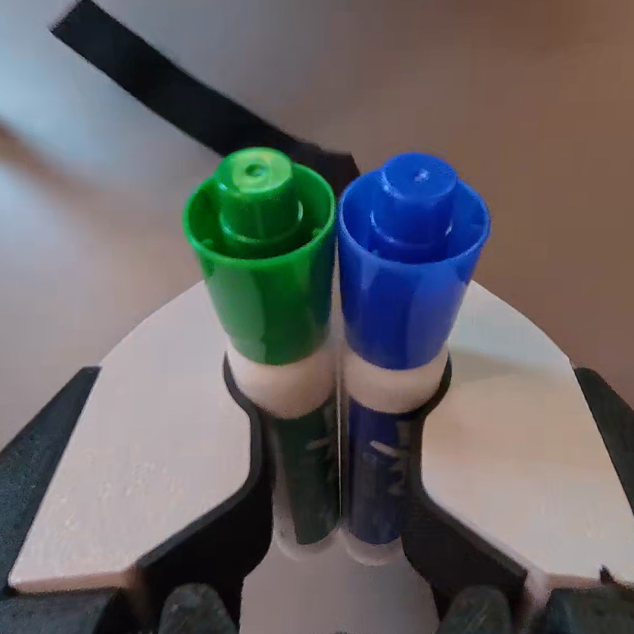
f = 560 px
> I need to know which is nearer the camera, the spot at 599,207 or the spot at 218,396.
spot at 218,396
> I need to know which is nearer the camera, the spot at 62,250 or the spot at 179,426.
spot at 179,426
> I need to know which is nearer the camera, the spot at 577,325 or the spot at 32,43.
spot at 577,325
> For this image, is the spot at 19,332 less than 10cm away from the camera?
No
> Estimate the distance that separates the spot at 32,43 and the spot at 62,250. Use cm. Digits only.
9.3
